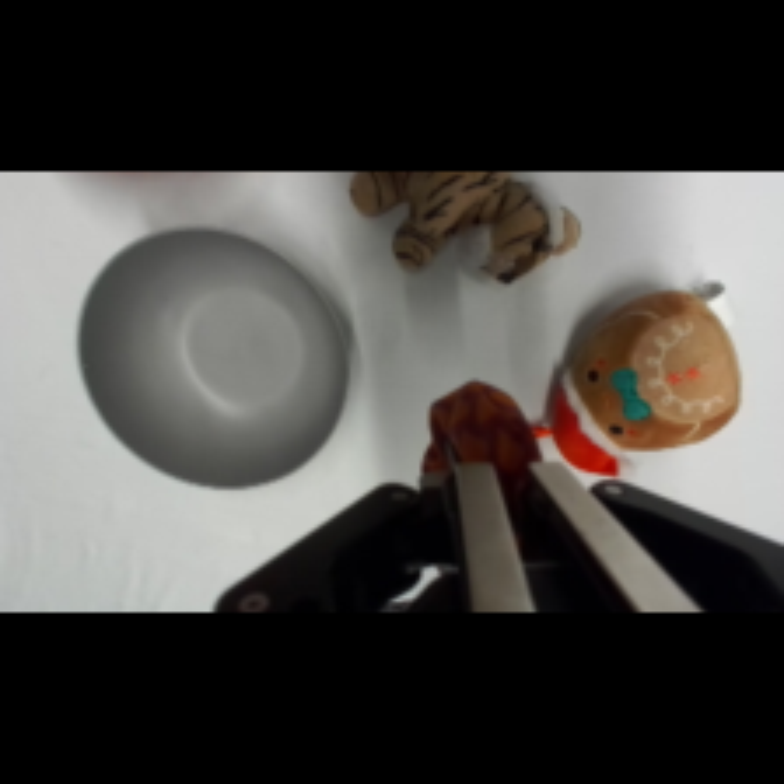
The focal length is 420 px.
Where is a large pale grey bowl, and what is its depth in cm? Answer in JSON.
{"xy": [208, 355], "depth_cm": 33.5}
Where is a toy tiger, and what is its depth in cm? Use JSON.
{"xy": [526, 232], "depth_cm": 26.2}
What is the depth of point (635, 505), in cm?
10.0
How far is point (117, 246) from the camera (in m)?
0.312
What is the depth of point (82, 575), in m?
0.401
